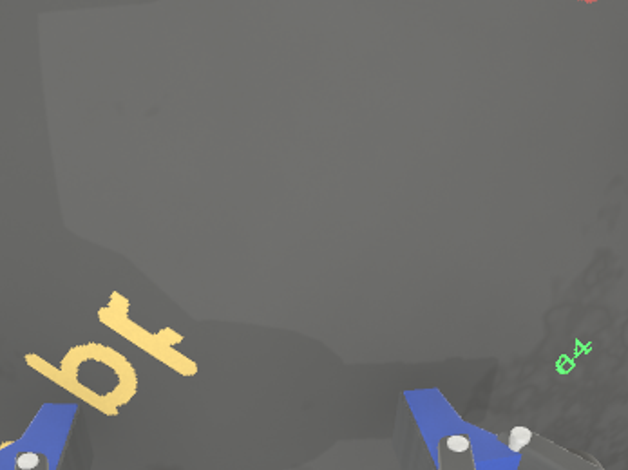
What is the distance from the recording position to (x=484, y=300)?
13.1cm

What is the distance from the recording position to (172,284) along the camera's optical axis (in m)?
0.118

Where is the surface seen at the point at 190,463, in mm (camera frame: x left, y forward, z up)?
(32, 137, -60)

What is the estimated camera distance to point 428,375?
5.37 inches

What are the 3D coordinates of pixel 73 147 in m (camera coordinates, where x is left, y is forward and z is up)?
(0.048, 0.105, 0.018)

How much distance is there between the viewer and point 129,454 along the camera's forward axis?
0.133 m

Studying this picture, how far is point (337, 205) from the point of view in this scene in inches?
4.61

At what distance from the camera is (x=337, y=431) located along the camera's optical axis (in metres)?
0.139

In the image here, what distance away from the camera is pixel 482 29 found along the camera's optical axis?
0.355 ft

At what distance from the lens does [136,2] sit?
97 millimetres

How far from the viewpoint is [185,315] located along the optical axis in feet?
0.398

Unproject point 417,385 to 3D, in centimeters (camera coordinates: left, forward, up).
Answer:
(-2.7, 13.7, -3.8)
